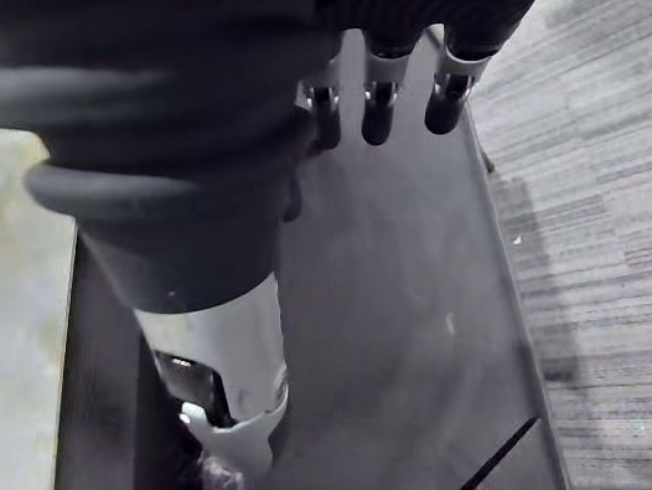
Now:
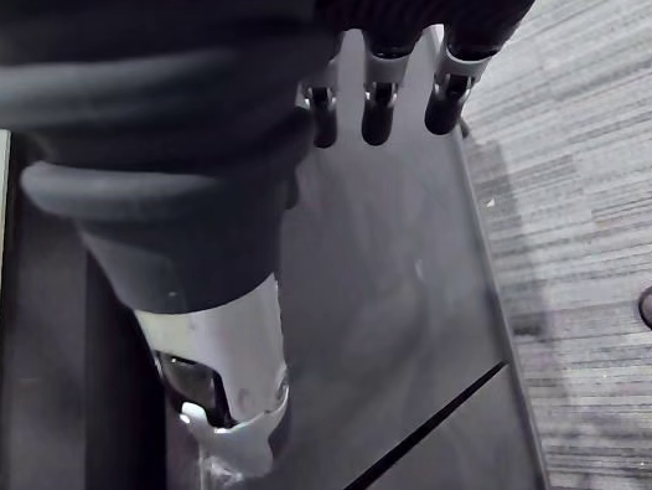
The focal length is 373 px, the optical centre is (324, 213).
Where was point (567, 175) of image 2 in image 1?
[596, 215]
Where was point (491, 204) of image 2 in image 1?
[518, 241]
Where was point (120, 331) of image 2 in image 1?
hidden
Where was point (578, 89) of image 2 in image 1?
[606, 129]
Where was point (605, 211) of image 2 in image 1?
[639, 253]
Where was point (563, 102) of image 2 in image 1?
[591, 141]
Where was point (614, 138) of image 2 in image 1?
[645, 178]
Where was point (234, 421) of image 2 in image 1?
on the gripper
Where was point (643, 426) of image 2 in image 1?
out of view
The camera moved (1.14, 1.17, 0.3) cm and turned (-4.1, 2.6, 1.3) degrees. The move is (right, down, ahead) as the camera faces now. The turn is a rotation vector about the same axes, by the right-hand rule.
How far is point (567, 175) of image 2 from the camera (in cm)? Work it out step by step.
Same point in image 1: (596, 215)
Lens distortion: small
Without the rotation = (596, 215) rotated by (4.1, -2.6, -1.3) degrees = (571, 183)
Parallax in y = 183 - 175 = 8 px, too small to triangulate
Depth by eye ~ 60.3 cm
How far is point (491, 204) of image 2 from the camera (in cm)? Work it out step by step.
Same point in image 1: (518, 241)
Lens distortion: small
Without the rotation = (518, 241) rotated by (4.1, -2.6, -1.3) degrees = (497, 210)
Parallax in x = 497 - 491 = 6 px, too small to triangulate
Depth by eye ~ 67.4 cm
